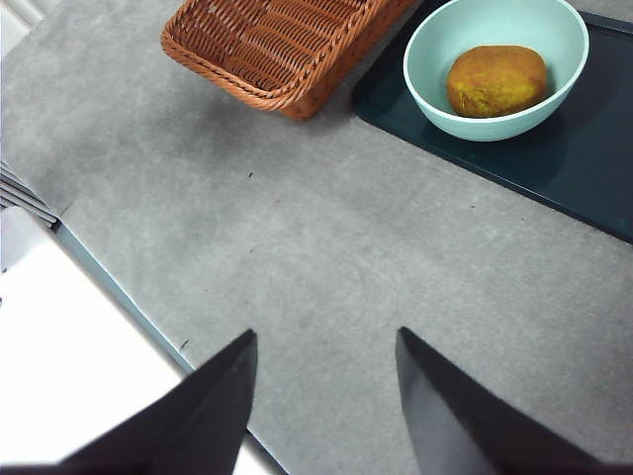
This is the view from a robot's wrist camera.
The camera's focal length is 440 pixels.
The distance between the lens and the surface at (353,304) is 33cm.
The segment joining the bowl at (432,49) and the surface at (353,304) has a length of 21cm.
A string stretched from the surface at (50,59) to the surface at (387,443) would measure 63cm.
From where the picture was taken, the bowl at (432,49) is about 35cm away.
